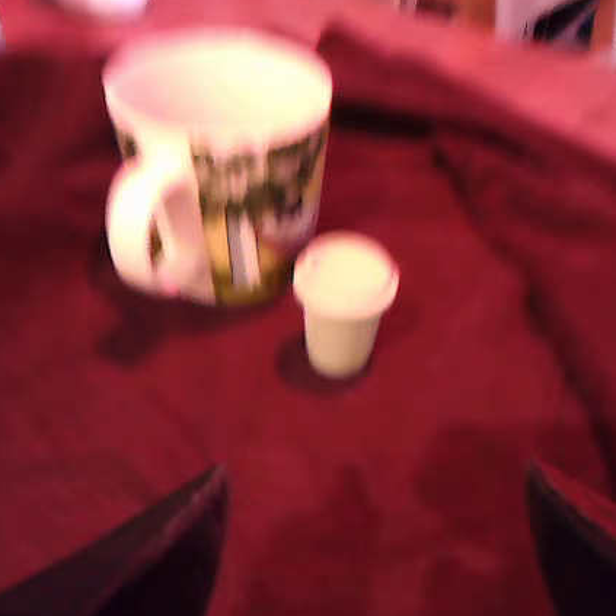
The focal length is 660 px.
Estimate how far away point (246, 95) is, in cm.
28.0
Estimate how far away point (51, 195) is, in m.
0.30
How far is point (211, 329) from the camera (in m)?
0.26
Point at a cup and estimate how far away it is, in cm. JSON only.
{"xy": [219, 111], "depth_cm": 28.4}
